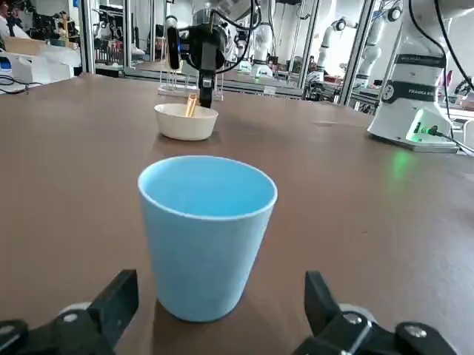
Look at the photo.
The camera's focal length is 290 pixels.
Relative to my fingers, the plate @ (187, 121) is on my left.
The straight-line distance between the gripper tips and the upright blue cup @ (207, 235) is 0.036 m.
The camera sees the plate @ (187, 121) at a depth of 0.496 m.
The up/down offset of the plate @ (187, 121) from the tool axis, in the tool frame, is 0.110 m up.
